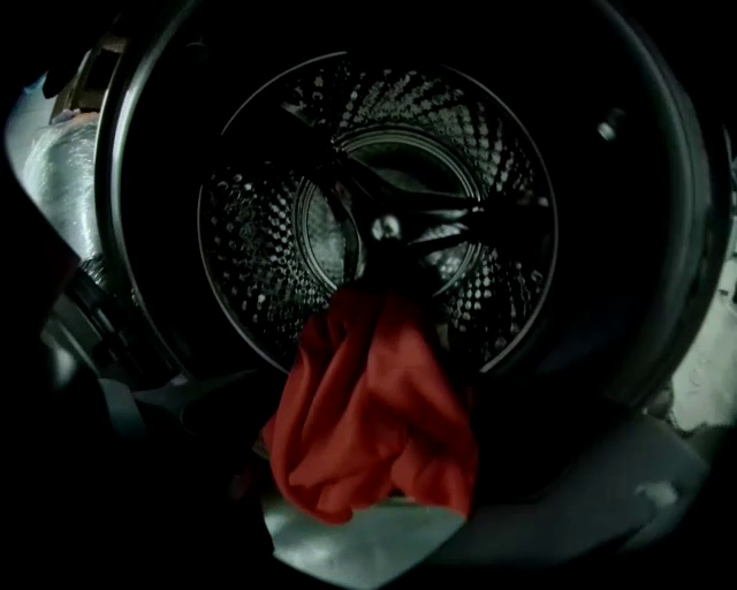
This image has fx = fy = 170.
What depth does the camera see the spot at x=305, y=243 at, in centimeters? The depth is 48.8cm.
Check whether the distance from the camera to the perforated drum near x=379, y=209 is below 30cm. No
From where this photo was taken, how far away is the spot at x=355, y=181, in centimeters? It's roughly 38.6cm from the lens.
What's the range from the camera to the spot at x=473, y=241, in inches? Estimated at 15.2in.
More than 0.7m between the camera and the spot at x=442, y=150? No
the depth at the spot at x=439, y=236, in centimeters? 41.0cm.
